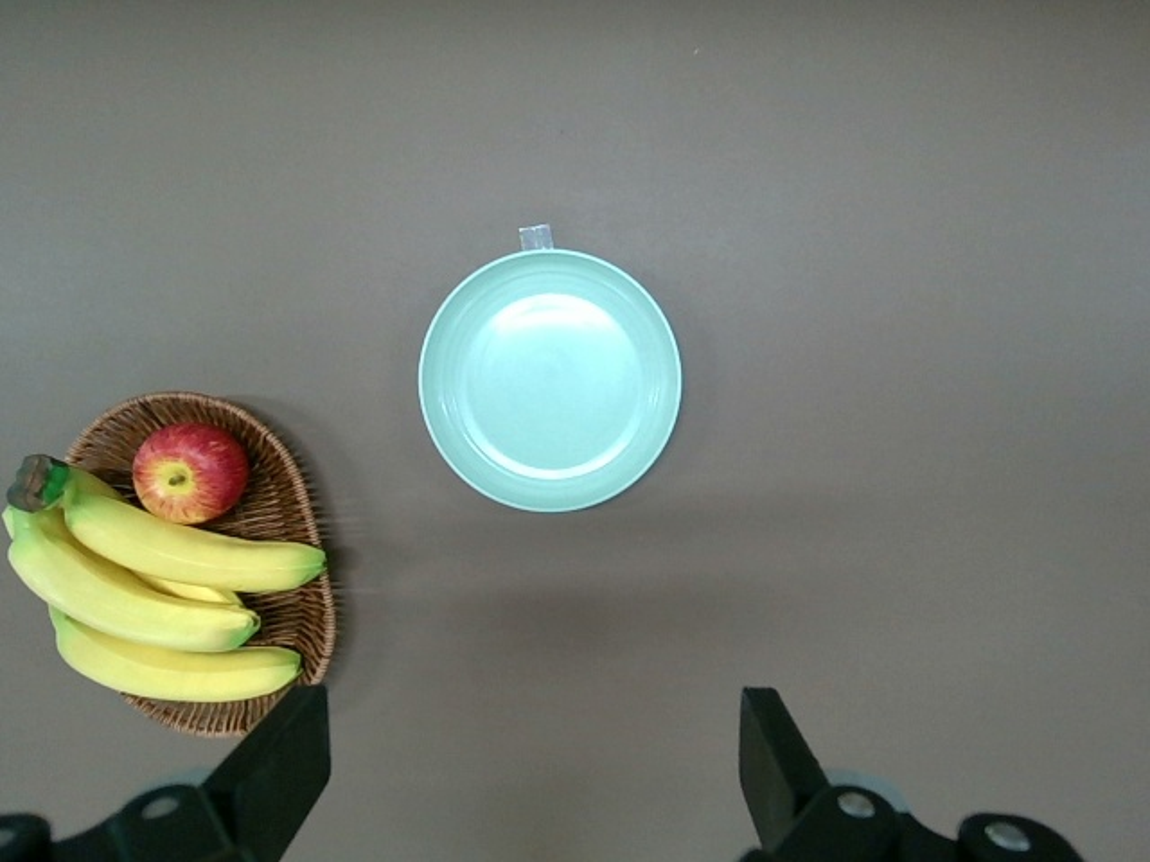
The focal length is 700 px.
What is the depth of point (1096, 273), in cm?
52.2
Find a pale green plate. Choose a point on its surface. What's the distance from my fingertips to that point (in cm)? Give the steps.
Where the fingertips would meet: at (536, 701), depth ≈ 16.4 cm
Pale green plate: at (548, 381), depth ≈ 54.3 cm
Forward = object depth - fingertip depth = 54.3 - 16.4 = 37.9 cm
Right of the fingertips ≈ -1.4 cm
Down from the fingertips ≈ -10.7 cm
Total distance = √(forward² + right² + down²) = √(37.9² + (-1.4)² + (-10.7)²) = 39.4 cm
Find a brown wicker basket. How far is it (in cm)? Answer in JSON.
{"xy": [288, 521], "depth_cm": 55.0}
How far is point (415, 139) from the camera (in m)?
0.532
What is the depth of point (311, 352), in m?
0.553
